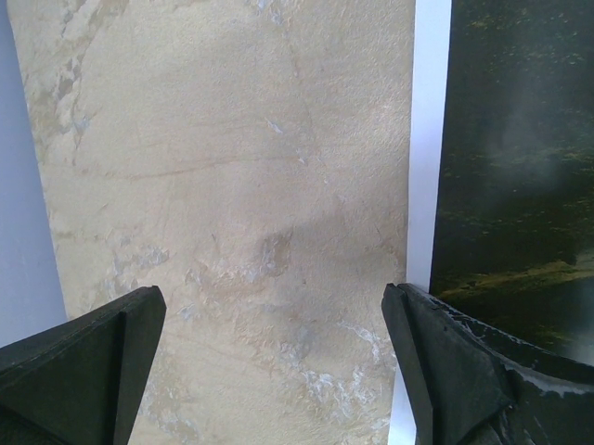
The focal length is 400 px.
Question: Need depth of the table seen at (x=224, y=185) from the camera. Report lengths in cm. Tell me briefly.
Answer: Seen from the camera, the table seen at (x=224, y=185) lies at a depth of 19.4 centimetres.

Question: Range to the point at (x=112, y=316) (cm)? Tell me briefly.
Answer: Seen from the camera, the point at (x=112, y=316) lies at a depth of 10.7 centimetres.

Question: camera to the point at (x=575, y=349) distance pls
Report lengths in cm. Tell me briefly.
Answer: Along the camera's viewing axis, the point at (x=575, y=349) is 12.3 centimetres out.

Question: Could you estimate how far the point at (x=262, y=335) is from the camera (cm)? Tell me briefly.
Answer: The point at (x=262, y=335) lies at roughly 19.2 centimetres from the camera.

Question: What's the distance from my viewpoint to the point at (x=429, y=128) (cm)? Tell me briefly.
Answer: The point at (x=429, y=128) sits 14.0 centimetres from the camera.

